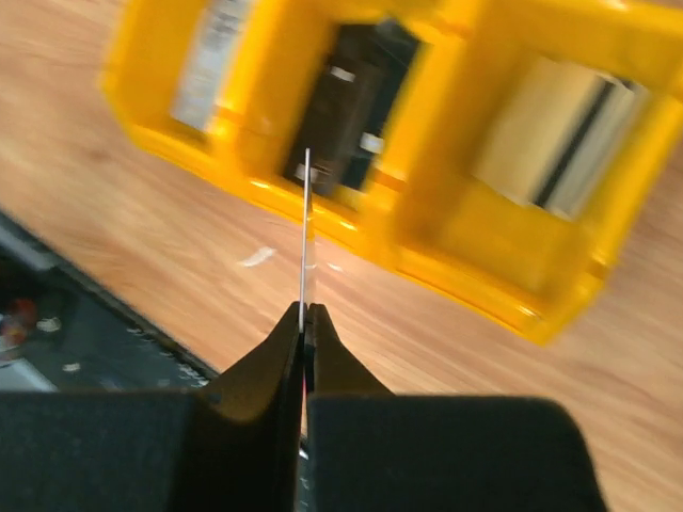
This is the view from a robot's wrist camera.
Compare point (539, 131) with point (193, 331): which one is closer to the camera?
point (539, 131)
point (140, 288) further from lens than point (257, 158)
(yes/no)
yes
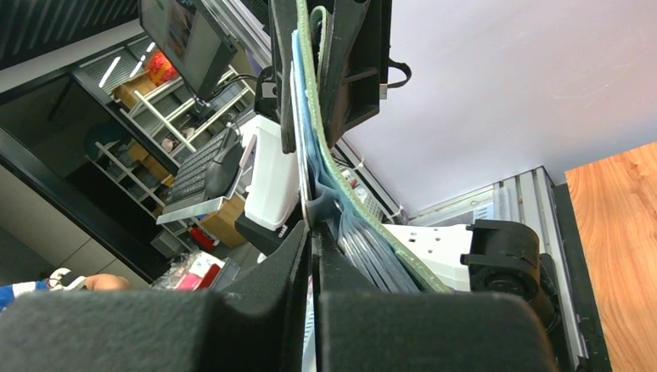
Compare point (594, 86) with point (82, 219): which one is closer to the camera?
point (594, 86)
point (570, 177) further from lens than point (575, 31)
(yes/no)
yes
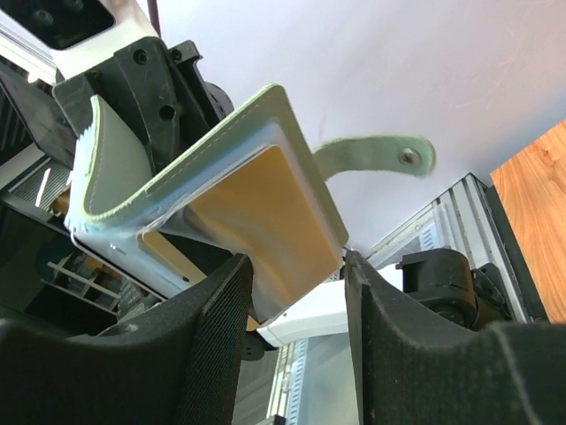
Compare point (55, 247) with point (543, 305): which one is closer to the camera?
point (543, 305)
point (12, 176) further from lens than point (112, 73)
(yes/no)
yes
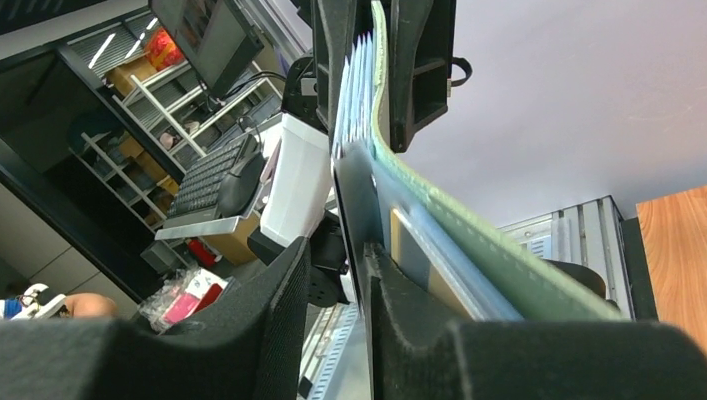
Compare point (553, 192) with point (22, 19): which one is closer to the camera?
point (553, 192)
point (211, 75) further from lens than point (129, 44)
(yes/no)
no
